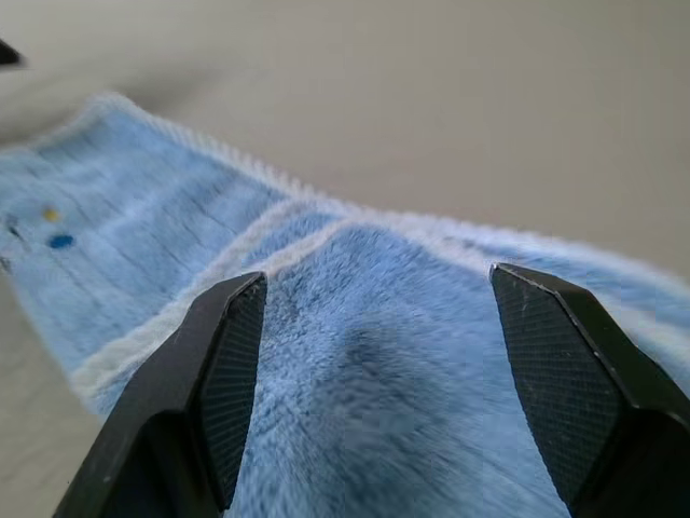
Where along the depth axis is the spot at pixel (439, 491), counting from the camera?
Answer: 9.7 centimeters
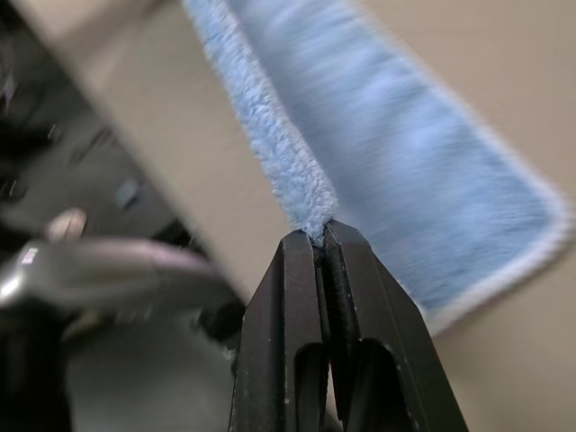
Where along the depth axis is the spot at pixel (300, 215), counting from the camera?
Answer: 9.3 centimeters
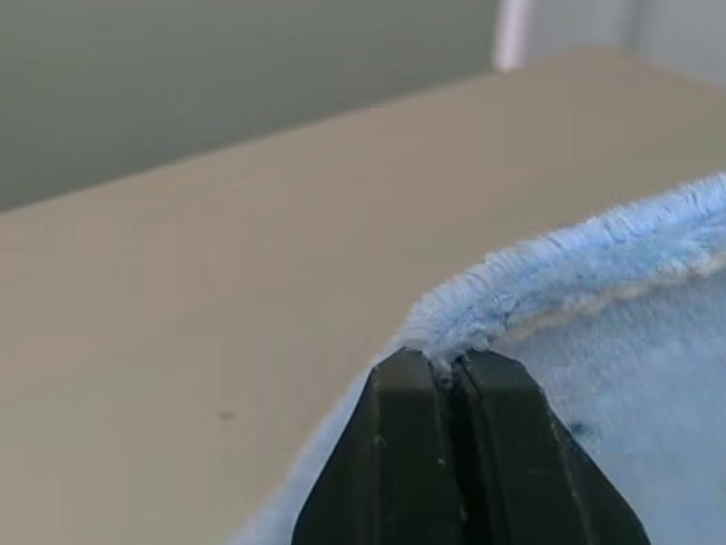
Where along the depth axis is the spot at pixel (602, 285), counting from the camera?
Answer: 9.9 centimeters
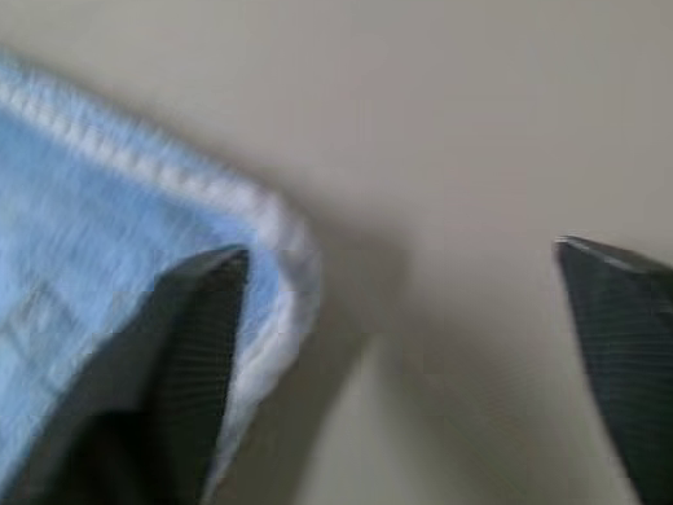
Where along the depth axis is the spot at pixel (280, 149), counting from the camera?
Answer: 13.9 centimeters
